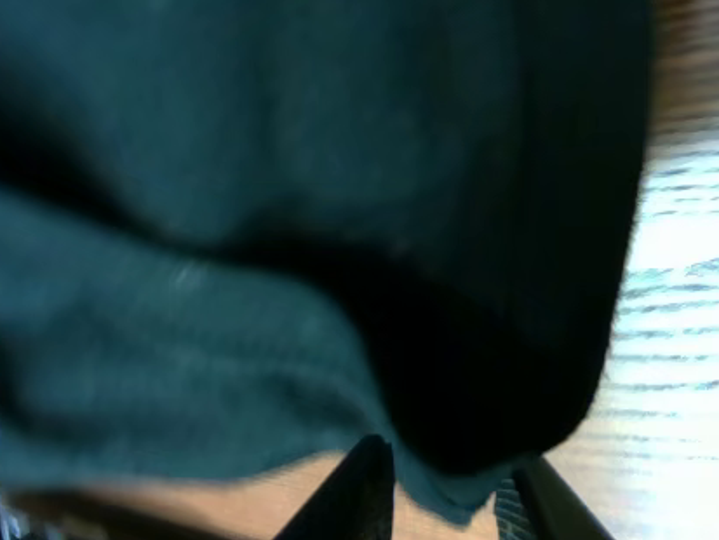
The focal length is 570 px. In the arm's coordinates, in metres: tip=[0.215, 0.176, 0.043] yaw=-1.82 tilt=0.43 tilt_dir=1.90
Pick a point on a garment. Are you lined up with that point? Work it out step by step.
Garment: pixel (267, 157)
Where the gripper would land: (517, 293)
Gap right in the picture ≈ -0.063 m
Gap up in the picture ≈ 0.023 m
Picture right, in the arm's axes = (cos(yaw), sin(yaw)) = (cos(-1.82), sin(-1.82)) = (-0.247, -0.969)
Picture up, in the arm's axes = (-sin(yaw), cos(yaw)) = (0.969, -0.247)
Move = gap right × picture right + gap up × picture up = -0.063 × (-0.247, -0.969) + 0.023 × (0.969, -0.247) = (0.038, 0.055) m
New position = tip + move = (0.215, 0.176) + (0.038, 0.055) = (0.253, 0.231) m
Distance to move = √(0.038² + 0.055²) = 0.067 m
Lined up (within 0.02 m)? 0.067 ≥ 0.02, so no
